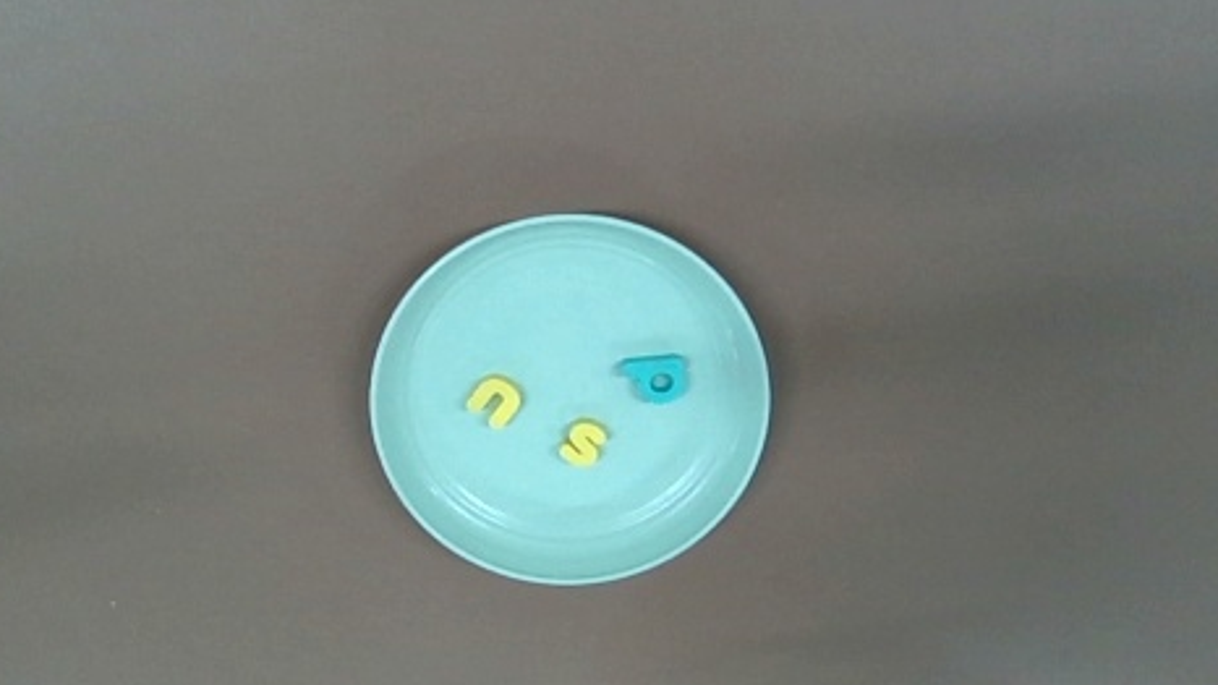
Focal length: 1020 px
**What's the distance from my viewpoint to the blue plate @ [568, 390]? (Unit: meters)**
0.521

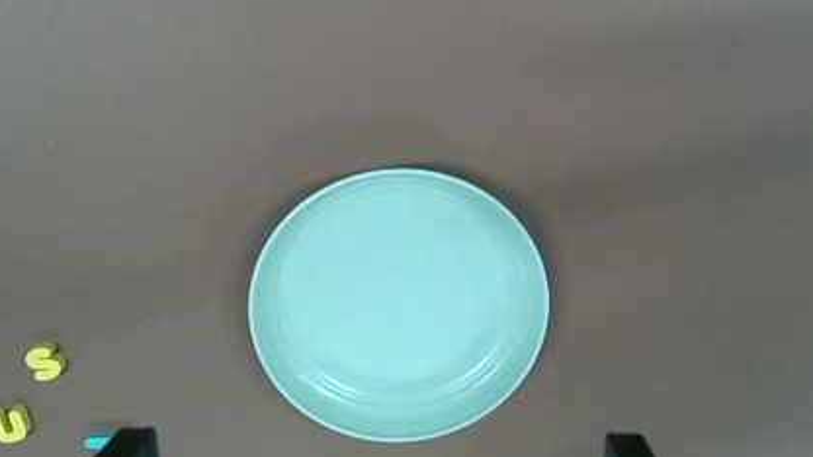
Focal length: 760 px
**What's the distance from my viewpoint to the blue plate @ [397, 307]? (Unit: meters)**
0.522

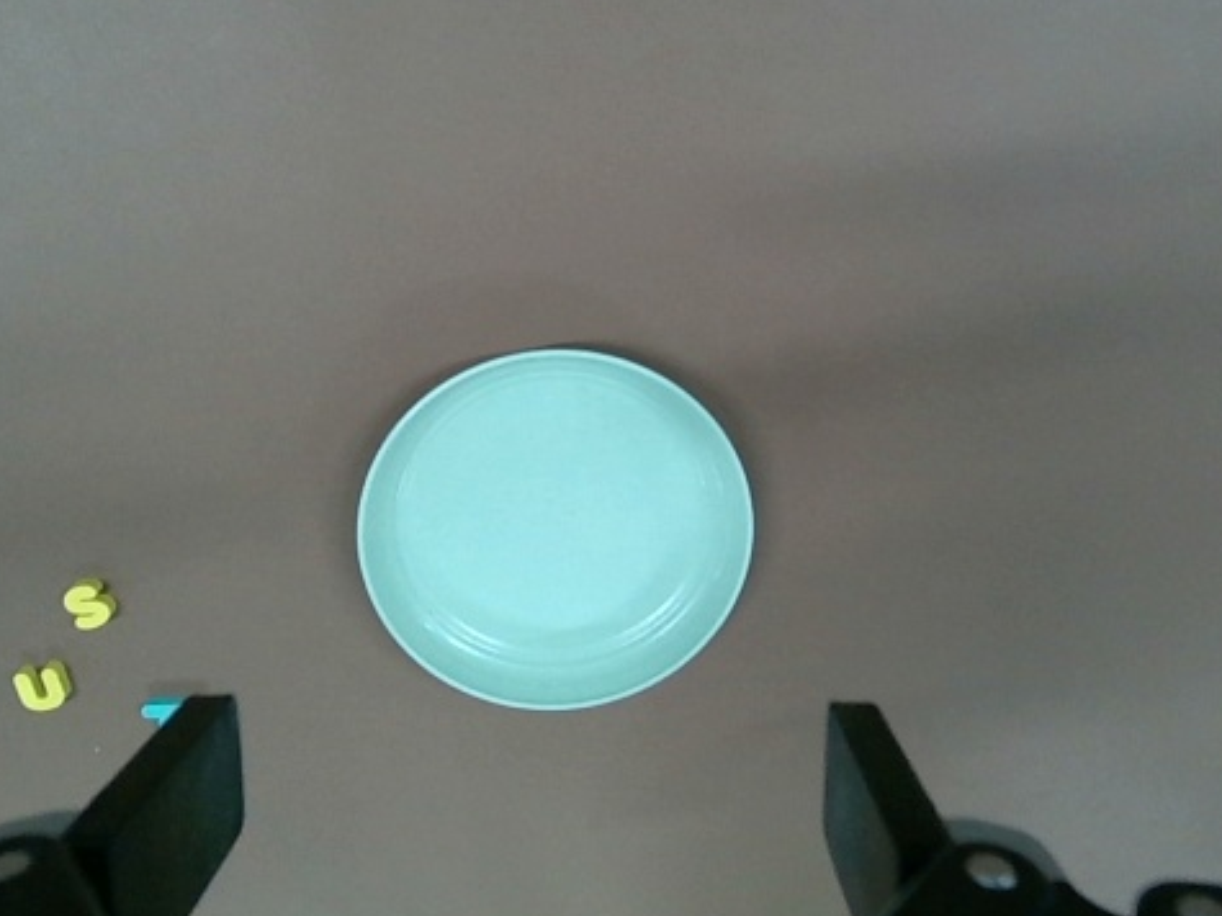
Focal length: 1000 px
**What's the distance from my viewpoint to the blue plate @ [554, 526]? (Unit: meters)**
0.520

